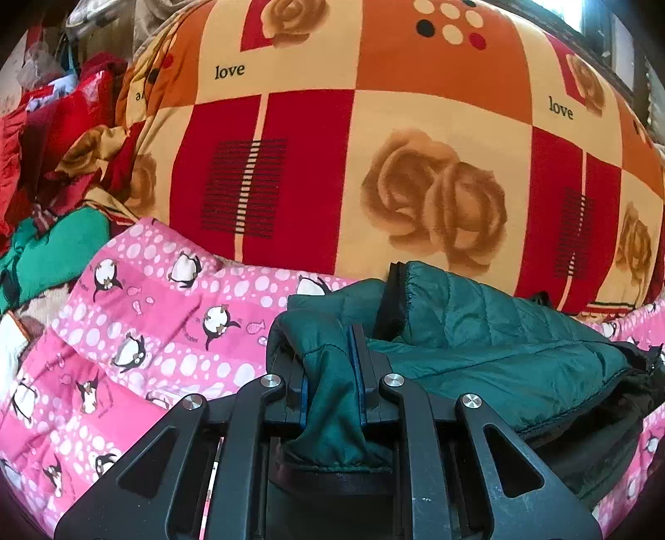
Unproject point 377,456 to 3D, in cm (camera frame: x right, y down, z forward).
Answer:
(1.6, 6.4, 7.1)

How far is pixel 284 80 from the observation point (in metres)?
0.29

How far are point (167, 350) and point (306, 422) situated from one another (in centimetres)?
22.8

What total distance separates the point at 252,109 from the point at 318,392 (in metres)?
0.38

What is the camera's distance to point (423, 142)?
27.7cm

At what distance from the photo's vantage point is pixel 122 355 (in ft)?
0.68

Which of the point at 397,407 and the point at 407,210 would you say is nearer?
the point at 397,407

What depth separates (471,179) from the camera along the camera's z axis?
0.914 ft

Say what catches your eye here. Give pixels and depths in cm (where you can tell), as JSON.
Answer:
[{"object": "pink penguin sheet", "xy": [137, 332], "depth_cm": 23.3}, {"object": "rose-print blanket", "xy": [374, 165], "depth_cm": 29.7}, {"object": "green jacket", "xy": [498, 357]}]

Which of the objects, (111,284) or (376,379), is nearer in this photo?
(376,379)

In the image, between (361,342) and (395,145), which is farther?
(395,145)

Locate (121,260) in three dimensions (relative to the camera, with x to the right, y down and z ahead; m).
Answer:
(-0.276, -0.016, 0.257)

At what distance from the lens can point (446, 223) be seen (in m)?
0.30

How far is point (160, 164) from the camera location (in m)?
0.33

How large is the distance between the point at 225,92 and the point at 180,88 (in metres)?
0.10

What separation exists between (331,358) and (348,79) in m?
0.34

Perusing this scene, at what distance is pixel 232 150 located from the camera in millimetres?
325

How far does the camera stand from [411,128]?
10.85 inches
